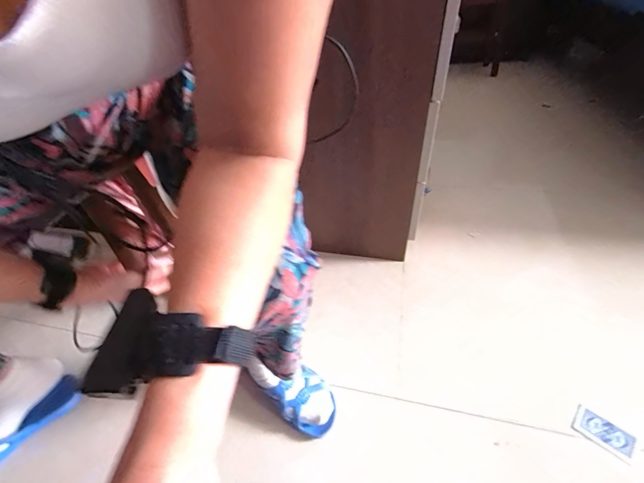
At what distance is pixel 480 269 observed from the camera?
2.947ft

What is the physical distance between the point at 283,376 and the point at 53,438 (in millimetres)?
530

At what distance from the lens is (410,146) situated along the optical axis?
676 mm

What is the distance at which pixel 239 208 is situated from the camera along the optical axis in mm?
206

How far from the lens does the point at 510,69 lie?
180.6 cm

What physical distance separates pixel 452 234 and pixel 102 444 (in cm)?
99.7

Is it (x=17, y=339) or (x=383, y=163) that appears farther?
(x=17, y=339)

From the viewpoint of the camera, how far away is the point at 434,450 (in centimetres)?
56.1

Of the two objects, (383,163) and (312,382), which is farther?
(383,163)

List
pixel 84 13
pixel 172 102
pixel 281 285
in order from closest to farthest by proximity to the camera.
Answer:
pixel 84 13 → pixel 281 285 → pixel 172 102

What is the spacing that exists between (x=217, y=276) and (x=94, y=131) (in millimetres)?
240

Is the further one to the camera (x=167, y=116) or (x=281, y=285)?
(x=167, y=116)

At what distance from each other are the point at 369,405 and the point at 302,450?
15.0cm

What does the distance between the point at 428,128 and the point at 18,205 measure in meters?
0.66

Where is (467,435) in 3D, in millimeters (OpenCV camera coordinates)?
(262, 351, 573)

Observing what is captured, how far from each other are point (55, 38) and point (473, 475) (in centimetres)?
73.8

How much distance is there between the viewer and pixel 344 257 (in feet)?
3.05

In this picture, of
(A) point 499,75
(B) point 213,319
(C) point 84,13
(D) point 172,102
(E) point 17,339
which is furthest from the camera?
(A) point 499,75

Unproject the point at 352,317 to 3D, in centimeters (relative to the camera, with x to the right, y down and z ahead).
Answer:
(7.7, 19.3, 80.4)

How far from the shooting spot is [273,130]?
19.5 cm

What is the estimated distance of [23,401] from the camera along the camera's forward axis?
572mm

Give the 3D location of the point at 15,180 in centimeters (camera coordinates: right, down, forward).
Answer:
(-36.3, -7.2, 36.3)

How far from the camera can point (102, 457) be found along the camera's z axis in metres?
0.57
